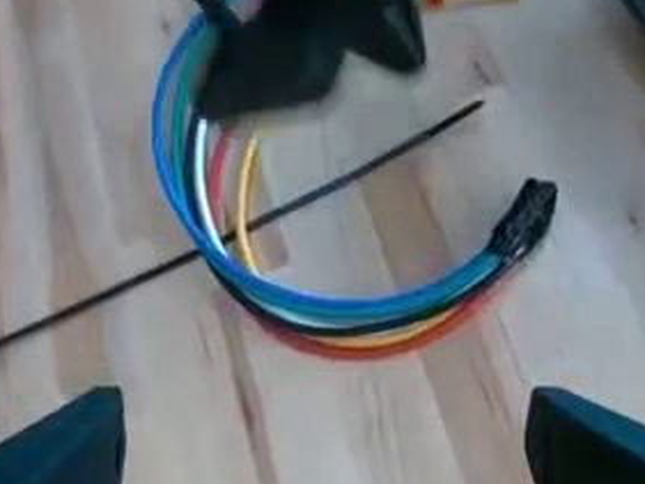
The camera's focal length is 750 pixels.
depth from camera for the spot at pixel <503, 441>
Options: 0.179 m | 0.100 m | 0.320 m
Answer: 0.320 m
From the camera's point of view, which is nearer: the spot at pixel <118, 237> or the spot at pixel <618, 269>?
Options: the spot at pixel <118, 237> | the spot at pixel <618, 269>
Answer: the spot at pixel <618, 269>
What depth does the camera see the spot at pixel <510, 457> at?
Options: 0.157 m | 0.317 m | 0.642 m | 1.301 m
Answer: 0.317 m
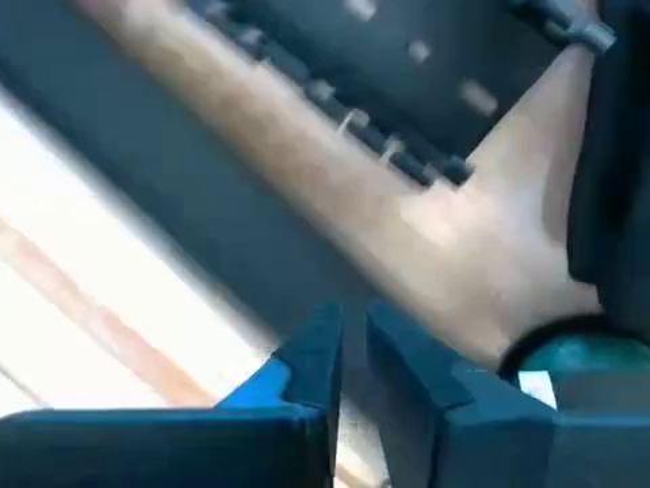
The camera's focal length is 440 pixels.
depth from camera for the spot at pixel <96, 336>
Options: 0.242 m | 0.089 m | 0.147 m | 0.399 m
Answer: 0.242 m
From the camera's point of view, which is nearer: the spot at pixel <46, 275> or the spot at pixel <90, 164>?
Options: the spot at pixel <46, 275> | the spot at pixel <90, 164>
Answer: the spot at pixel <90, 164>
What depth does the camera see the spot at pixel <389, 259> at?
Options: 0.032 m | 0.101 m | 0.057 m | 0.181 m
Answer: 0.181 m
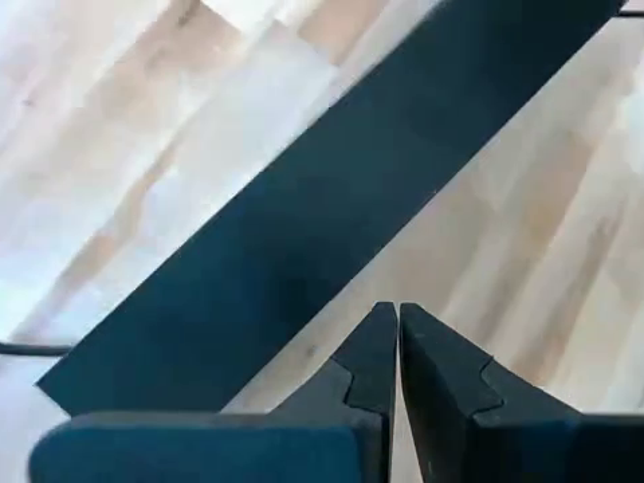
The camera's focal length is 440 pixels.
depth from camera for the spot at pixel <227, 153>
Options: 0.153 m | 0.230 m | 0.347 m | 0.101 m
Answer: 0.230 m
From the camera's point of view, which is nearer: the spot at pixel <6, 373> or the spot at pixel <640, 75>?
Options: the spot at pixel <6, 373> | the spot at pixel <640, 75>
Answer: the spot at pixel <6, 373>
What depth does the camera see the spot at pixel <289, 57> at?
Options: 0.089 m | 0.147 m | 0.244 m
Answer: 0.244 m
